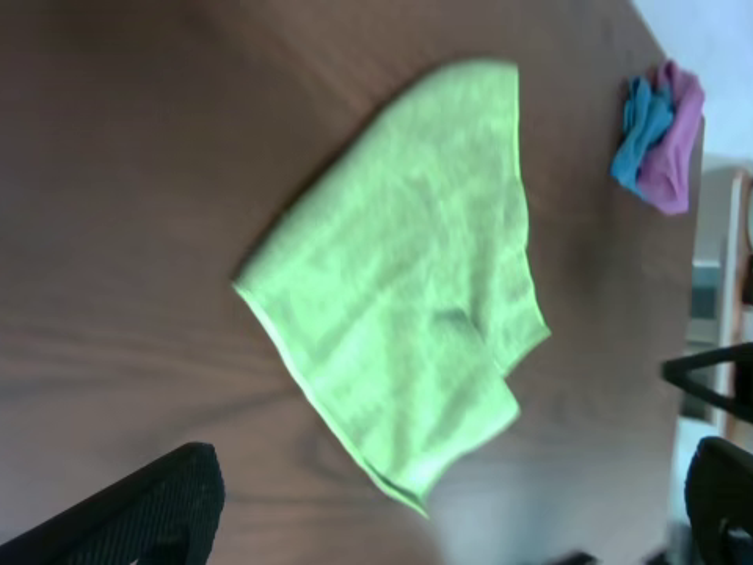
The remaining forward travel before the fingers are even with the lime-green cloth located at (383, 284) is 0.259 m.
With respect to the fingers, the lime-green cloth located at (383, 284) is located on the left.
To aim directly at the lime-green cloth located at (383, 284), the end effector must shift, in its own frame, down.
